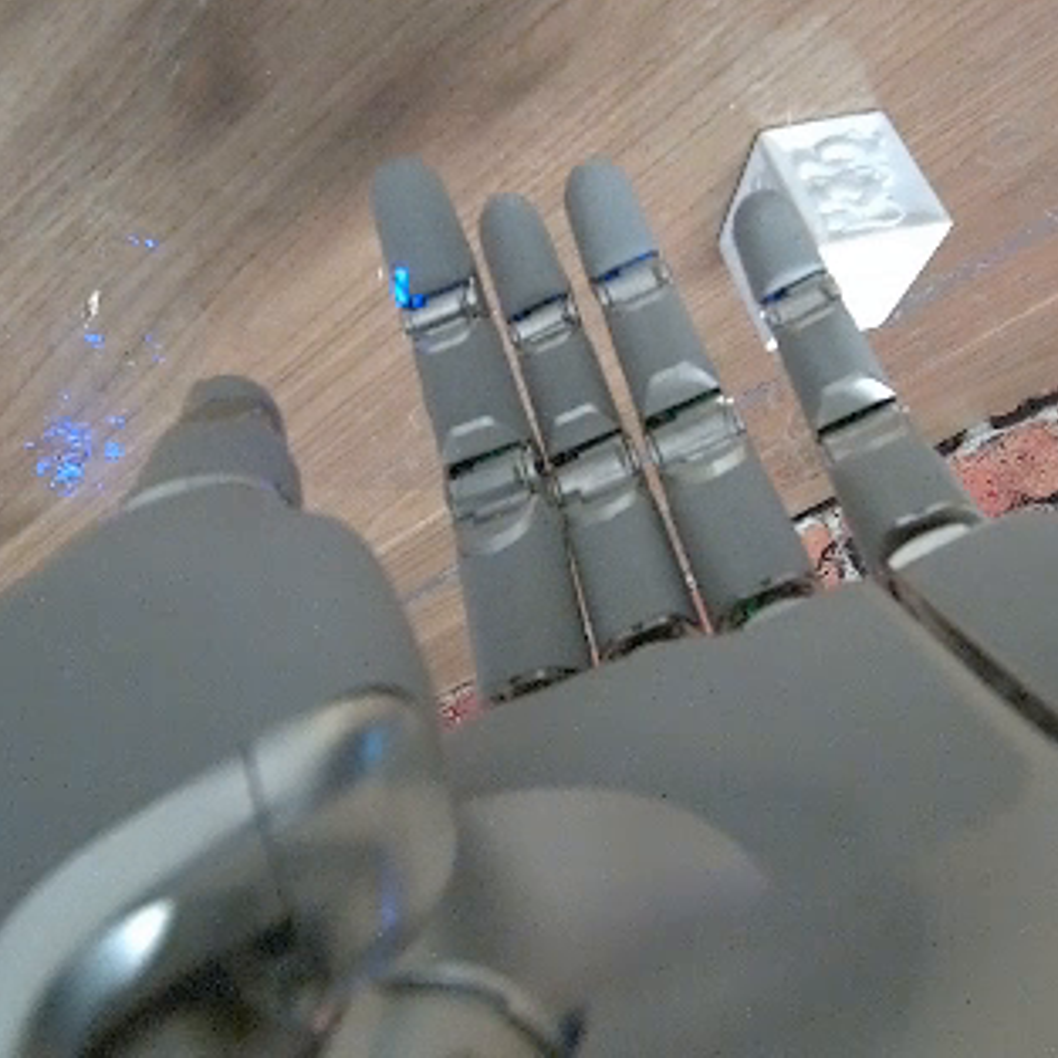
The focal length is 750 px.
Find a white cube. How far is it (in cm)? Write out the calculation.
Pixel: (843, 201)
Opposite edges: (782, 131), (877, 321)
Span in the image = √((877 − 782)² + (321 − 131)²) = 212 px
Real span ≈ 7.5 cm
Distance from the camera = focal length × real span ÷ span in the image = 750 × 7.5 ÷ 212 = 26.5 cm
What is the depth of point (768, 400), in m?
0.462
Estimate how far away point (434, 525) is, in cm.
45.9
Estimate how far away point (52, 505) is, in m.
0.321
